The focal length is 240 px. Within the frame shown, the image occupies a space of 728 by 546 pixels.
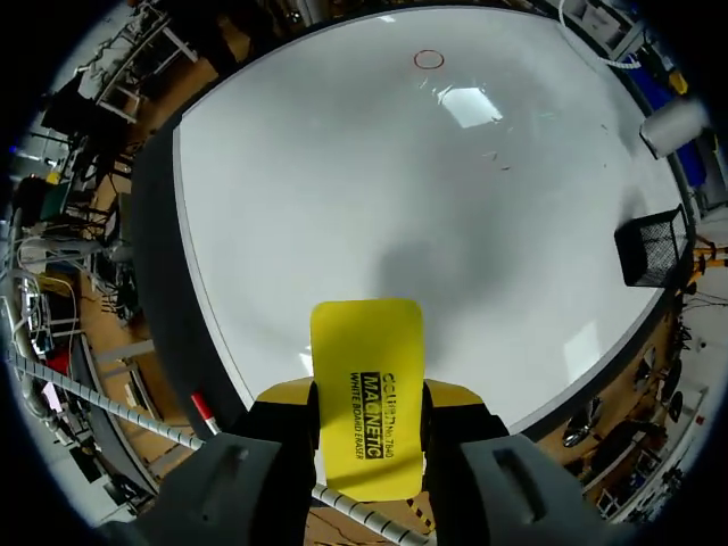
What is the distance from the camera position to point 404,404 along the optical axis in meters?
0.087

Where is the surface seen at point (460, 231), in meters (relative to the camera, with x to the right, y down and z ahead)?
(0.076, -0.040, 0.191)

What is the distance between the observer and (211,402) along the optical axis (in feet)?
0.745

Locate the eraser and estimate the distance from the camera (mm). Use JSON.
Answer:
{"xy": [366, 364], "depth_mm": 92}

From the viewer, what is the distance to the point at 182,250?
22.4 cm

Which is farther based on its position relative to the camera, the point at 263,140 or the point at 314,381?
the point at 263,140

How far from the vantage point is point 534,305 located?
0.601 feet

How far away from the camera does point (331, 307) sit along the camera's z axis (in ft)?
0.314

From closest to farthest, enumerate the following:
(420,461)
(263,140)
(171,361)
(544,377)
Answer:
(420,461) → (544,377) → (263,140) → (171,361)

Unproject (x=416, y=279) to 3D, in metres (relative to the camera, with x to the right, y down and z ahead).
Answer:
(0.039, 0.001, 0.195)

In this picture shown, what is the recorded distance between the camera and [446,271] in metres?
0.193

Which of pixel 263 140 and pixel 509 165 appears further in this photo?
pixel 263 140

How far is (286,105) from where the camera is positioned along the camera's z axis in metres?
0.210

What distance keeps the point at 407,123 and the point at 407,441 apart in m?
0.247

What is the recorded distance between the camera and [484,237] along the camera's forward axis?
0.619 ft

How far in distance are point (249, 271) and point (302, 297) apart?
62mm

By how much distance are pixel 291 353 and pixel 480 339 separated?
171 millimetres

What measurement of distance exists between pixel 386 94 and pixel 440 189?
4.85 inches
